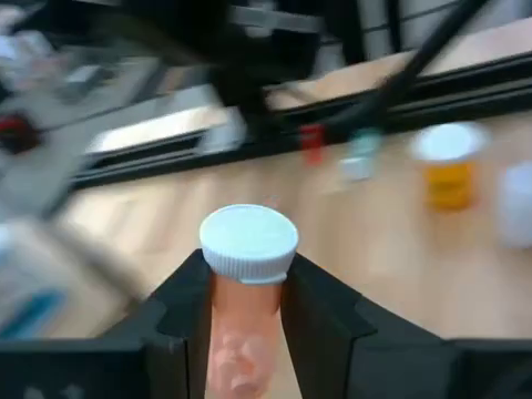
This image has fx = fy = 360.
Query: Tell me how far into the scene the white cap @ (x=247, y=233) sits, measured from the camera. (in m) Answer in JSON.
Result: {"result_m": 0.098}
Query: How wide do my fingers need to spread to hold the white cap @ (x=247, y=233)? (in m) Answer in JSON.
Result: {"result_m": 0.027}
